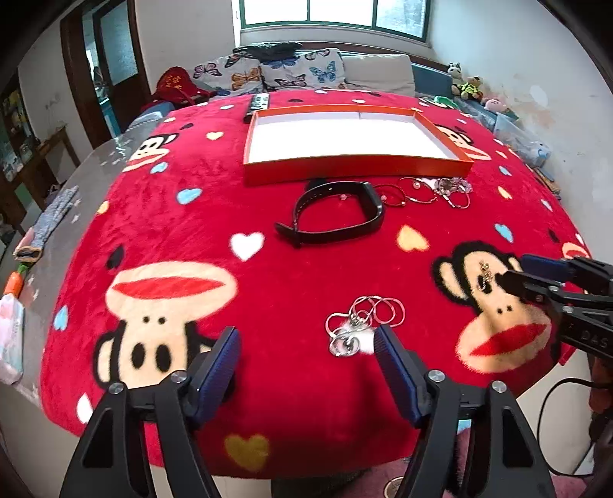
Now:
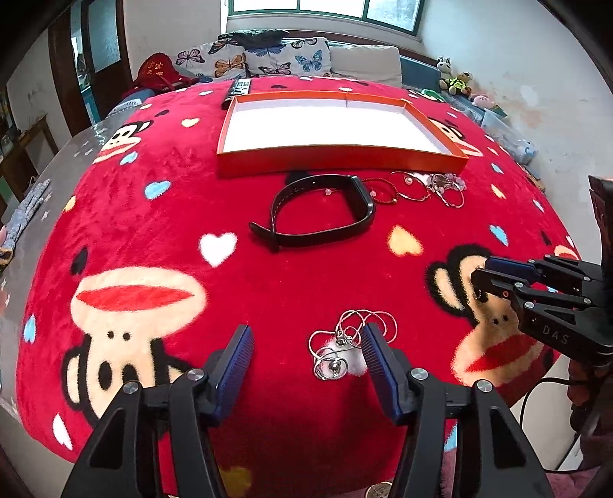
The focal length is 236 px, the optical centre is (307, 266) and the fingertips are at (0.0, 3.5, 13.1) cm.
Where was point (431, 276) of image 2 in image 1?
[436, 269]
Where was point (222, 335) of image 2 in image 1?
[249, 319]
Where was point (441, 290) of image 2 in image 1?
[445, 282]
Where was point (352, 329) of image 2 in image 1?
[364, 313]
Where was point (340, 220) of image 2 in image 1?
[354, 220]
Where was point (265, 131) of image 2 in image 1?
[285, 143]
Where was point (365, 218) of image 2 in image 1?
[375, 218]
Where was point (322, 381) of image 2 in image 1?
[337, 358]
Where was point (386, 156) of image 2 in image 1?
[396, 163]
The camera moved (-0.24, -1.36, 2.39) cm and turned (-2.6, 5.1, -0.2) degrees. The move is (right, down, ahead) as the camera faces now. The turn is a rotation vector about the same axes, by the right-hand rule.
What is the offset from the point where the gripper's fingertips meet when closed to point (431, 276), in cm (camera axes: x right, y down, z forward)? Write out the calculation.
Match in image 1: (436, 269)
Lens distortion: too large to triangulate
Depth by eye ≈ 16.8 cm
Right of the camera ≈ 9.8 cm
Down from the camera ≈ 0.8 cm
Offset = (right, down, depth) − fingertips = (9.8, 0.8, 16.8) − (0.0, 3.5, 13.1) = (9.8, -2.7, 3.7) cm
Between the fingers? no
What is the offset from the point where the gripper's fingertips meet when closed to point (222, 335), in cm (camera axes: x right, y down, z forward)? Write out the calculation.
Match in image 1: (249, 319)
Lens distortion: too large to triangulate
Depth by eye ≈ 13.4 cm
Right of the camera ≈ -5.2 cm
Down from the camera ≈ 4.2 cm
Offset = (right, down, depth) − fingertips = (-5.2, 4.2, 13.4) − (0.0, 3.5, 13.1) = (-5.2, 0.7, 0.3) cm
Between the fingers? no
